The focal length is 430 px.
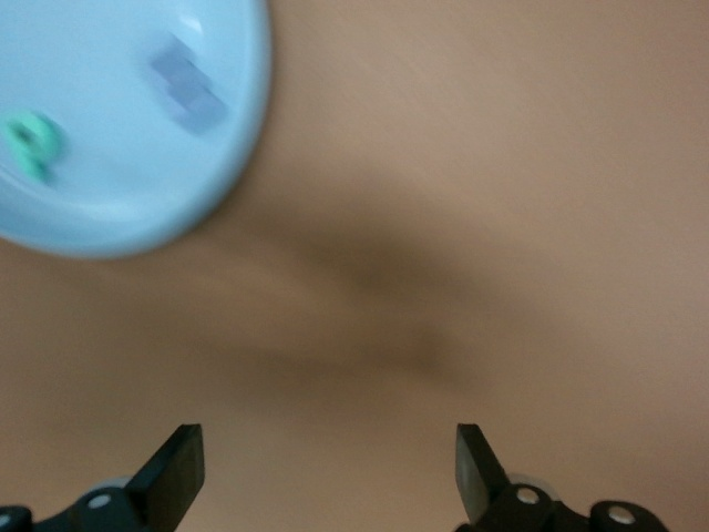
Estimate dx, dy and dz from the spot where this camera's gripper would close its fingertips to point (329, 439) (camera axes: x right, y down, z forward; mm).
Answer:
(-7, 43, 102)

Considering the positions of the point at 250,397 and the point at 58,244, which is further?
the point at 250,397

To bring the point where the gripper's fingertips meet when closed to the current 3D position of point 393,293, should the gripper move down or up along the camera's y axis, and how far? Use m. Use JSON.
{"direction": "up", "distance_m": 0.050}

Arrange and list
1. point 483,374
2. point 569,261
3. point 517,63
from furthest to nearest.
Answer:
point 483,374 → point 569,261 → point 517,63

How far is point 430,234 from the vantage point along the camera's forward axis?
227 mm

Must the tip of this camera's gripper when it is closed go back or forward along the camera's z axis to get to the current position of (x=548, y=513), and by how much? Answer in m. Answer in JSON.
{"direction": "back", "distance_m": 0.066}

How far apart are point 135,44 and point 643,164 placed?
25.3 cm

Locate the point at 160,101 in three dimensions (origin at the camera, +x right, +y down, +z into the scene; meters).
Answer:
(-0.096, -0.083, 0.208)

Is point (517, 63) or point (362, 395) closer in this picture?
point (517, 63)

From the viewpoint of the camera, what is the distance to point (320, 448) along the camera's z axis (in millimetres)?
269

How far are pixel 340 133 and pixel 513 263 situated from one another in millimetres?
113

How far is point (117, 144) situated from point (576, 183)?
0.761 feet

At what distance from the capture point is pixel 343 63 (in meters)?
0.205

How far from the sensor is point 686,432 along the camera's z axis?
0.823ft

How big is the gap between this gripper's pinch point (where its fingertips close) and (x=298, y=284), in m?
0.095

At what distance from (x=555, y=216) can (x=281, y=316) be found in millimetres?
157

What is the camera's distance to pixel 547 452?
0.260 metres

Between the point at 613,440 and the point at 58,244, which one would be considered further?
the point at 613,440

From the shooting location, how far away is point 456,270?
0.231 metres

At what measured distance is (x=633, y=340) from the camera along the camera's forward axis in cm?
23.7

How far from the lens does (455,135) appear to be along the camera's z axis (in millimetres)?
212

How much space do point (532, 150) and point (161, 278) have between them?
0.690 feet

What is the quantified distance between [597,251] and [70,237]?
27.3cm

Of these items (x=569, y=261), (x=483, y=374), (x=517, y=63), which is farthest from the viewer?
(x=483, y=374)

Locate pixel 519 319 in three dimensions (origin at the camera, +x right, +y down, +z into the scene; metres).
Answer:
(0.089, 0.027, 0.237)

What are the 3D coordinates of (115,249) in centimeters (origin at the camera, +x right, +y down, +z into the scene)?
(-12.2, -1.1, 21.5)

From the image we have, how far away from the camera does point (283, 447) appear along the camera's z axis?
0.270 m
